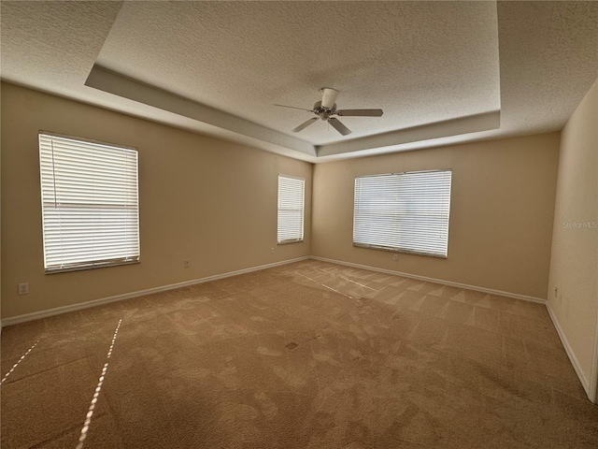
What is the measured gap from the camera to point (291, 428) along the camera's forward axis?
1515mm

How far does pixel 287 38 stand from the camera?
2.08m

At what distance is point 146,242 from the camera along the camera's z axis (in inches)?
145

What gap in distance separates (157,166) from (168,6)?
7.86 feet

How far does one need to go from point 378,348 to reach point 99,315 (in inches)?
127

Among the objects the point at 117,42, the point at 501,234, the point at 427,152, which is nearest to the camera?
the point at 117,42

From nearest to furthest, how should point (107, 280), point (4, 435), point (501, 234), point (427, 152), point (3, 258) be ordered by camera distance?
point (4, 435) → point (3, 258) → point (107, 280) → point (501, 234) → point (427, 152)

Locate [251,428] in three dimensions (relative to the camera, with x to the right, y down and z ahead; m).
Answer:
(-0.29, 1.24, 1.51)

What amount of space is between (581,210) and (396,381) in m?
2.37

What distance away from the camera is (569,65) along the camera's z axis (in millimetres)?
1929

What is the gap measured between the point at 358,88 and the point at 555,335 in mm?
3507

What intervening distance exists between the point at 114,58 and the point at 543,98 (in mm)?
4287

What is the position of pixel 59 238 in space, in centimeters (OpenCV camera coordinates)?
(-285, 16, 296)

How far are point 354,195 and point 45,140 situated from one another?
5062 millimetres

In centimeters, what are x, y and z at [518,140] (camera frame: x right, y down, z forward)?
(335, -128, 381)

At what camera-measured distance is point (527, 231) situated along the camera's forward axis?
148 inches

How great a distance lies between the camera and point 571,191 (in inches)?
108

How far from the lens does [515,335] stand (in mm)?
2721

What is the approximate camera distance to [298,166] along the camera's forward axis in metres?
6.08

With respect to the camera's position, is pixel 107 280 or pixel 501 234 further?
pixel 501 234

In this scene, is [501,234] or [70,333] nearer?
[70,333]

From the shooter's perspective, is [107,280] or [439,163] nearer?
[107,280]

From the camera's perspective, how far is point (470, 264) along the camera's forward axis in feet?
14.0
